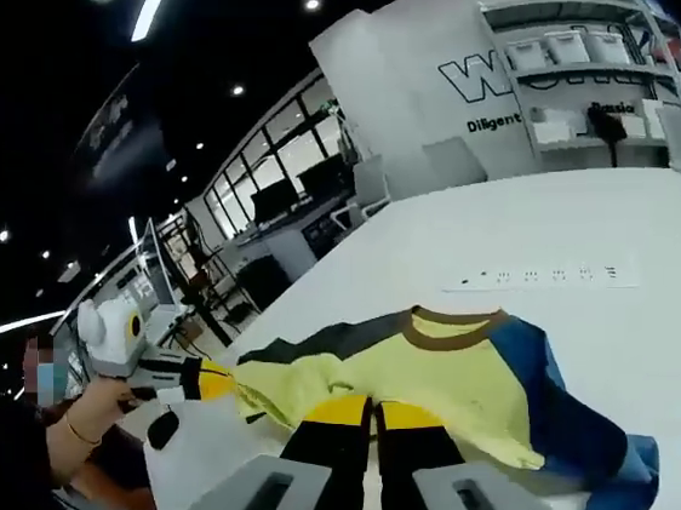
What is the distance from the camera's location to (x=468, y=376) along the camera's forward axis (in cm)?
20.9

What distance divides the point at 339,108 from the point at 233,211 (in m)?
3.88

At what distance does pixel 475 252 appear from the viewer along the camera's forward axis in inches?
16.36

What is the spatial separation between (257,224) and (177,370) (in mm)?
2659

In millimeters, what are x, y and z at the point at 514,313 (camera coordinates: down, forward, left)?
(67, 251, -209)

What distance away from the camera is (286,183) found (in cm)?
290.1

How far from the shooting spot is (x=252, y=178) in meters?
4.56

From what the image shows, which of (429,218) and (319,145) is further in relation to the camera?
(319,145)

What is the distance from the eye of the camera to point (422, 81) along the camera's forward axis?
6.442ft

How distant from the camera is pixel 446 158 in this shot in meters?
1.68

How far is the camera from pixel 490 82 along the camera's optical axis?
5.303 feet

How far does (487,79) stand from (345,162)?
163.8cm

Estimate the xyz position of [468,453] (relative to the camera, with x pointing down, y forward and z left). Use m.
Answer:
(0.156, 0.137, -0.098)

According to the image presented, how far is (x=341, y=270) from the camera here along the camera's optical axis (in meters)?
0.64

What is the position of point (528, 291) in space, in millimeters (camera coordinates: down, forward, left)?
(42, 265, -245)

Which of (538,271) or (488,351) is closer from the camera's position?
(488,351)

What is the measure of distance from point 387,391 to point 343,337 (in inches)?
5.55

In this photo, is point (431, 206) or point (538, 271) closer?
point (538, 271)

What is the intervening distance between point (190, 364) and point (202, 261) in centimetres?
300.1

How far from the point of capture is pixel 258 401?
0.745ft

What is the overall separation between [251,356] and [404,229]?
0.52 meters

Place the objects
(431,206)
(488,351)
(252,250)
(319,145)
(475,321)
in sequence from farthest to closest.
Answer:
1. (319,145)
2. (252,250)
3. (431,206)
4. (475,321)
5. (488,351)

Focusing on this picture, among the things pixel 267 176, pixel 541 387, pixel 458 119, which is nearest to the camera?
pixel 541 387
